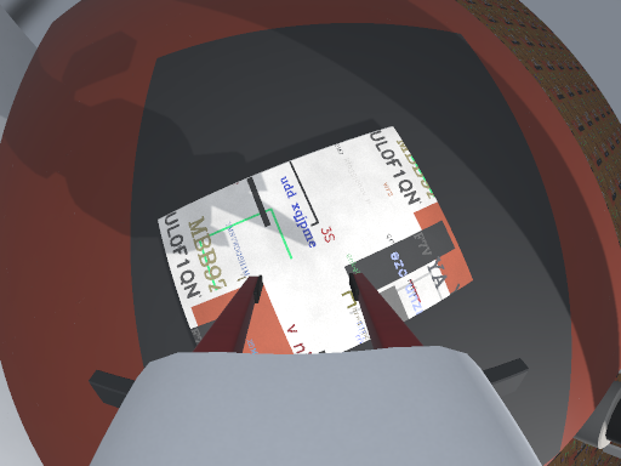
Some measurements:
Question: How far away from the viewer does the surface at column 540, row 164 sit (cm)?
Answer: 17.7 cm

Question: How far away from the viewer does the surface at column 33, row 155 sit (cm)?
Answer: 18.1 cm

Question: How far away from the viewer does the book at column 315, row 245 sit (cm)?
Answer: 14.8 cm

Question: How far away from the viewer does the surface at column 45, row 364 sit (cm)?
Answer: 13.2 cm

Question: How far away from the viewer does the surface at column 459, row 200 sit (cm)?
Answer: 16.7 cm

